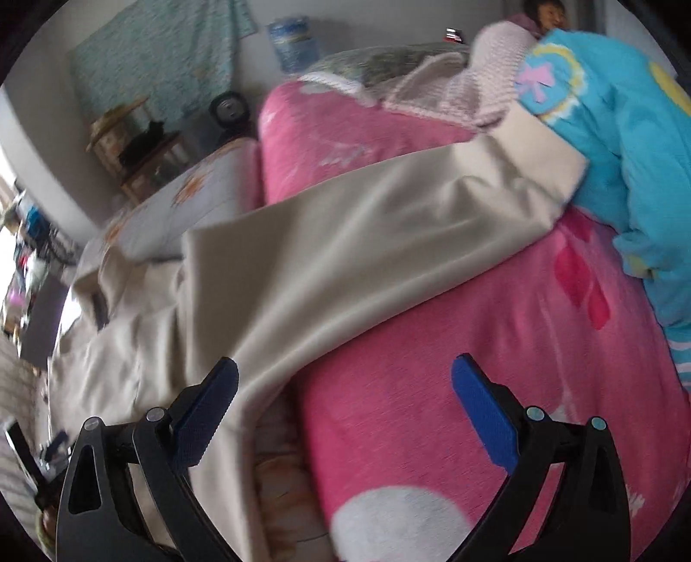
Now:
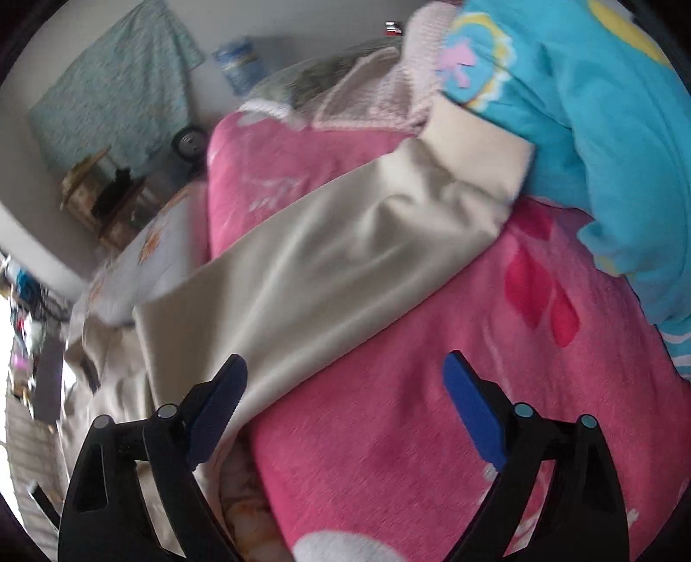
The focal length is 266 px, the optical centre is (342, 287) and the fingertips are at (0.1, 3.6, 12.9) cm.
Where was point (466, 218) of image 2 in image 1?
[529, 209]
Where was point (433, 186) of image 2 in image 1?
[506, 176]
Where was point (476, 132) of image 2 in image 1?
[544, 140]
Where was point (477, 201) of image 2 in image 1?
[539, 196]
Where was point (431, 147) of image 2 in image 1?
[502, 145]
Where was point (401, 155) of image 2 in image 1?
[478, 146]
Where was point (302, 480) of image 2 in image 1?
[371, 427]
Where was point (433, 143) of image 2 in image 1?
[505, 142]
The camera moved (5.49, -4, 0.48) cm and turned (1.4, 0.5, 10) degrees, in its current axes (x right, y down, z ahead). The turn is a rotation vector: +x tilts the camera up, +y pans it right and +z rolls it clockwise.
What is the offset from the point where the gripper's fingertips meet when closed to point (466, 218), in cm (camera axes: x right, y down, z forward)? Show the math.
In image 1: (529, 209)
Lens distortion: too large to triangulate
Estimated depth ~ 18.6 cm
Right of the camera ~ 9.7 cm
Down from the camera ~ -5.3 cm
Offset = (right, down, depth) - fingertips = (9.7, -5.3, 18.6) - (0.1, 3.6, 12.9) = (9.6, -8.9, 5.7) cm
Between the fingers? no
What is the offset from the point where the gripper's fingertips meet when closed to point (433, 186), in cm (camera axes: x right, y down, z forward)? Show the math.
In image 1: (506, 176)
Lens distortion: too large to triangulate
Estimated depth ~ 19.0 cm
Right of the camera ~ 7.2 cm
Down from the camera ~ -7.9 cm
Offset = (right, down, depth) - fingertips = (7.2, -7.9, 19.0) - (0.1, 3.6, 12.9) = (7.1, -11.5, 6.1) cm
Between the fingers? no
